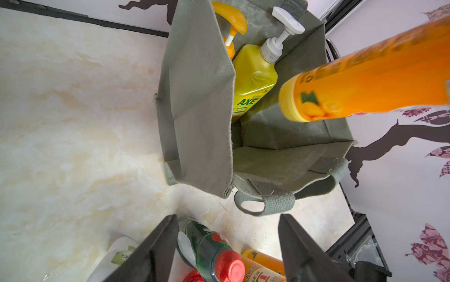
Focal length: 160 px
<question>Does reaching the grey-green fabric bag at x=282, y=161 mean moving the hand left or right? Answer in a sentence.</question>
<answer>Relative to the end effector, the grey-green fabric bag at x=282, y=161 falls on the right.</answer>
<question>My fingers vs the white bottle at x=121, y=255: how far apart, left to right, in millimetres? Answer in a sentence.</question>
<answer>Seen from the wrist camera, the white bottle at x=121, y=255 is offset from the fingertips by 135 mm left.</answer>
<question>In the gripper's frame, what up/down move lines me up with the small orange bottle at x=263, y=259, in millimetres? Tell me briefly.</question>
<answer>Move 269 mm down.</answer>
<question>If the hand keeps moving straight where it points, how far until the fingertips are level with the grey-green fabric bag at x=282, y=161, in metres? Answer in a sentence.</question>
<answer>Along the gripper's pointing direction, the grey-green fabric bag at x=282, y=161 lies ahead of the fingertips by 0.170 m.</answer>
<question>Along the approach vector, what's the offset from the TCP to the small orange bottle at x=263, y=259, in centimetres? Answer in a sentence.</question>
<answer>Along where the gripper points, the separation between its tips and the small orange bottle at x=263, y=259 is 11.8 cm.</answer>
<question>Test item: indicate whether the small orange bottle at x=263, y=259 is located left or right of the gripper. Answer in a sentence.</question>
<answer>Aligning the TCP with the small orange bottle at x=263, y=259 requires a shift to the right.</answer>
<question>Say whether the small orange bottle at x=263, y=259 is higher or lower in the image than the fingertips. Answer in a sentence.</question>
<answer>In the image, the small orange bottle at x=263, y=259 appears lower than the fingertips.</answer>
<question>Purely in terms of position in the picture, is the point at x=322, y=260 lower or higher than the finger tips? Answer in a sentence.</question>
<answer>The point at x=322, y=260 is lower in the picture.</answer>
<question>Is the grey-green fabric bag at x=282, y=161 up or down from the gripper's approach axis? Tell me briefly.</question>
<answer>It's down.</answer>
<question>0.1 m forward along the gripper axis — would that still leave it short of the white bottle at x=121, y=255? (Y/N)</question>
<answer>N</answer>
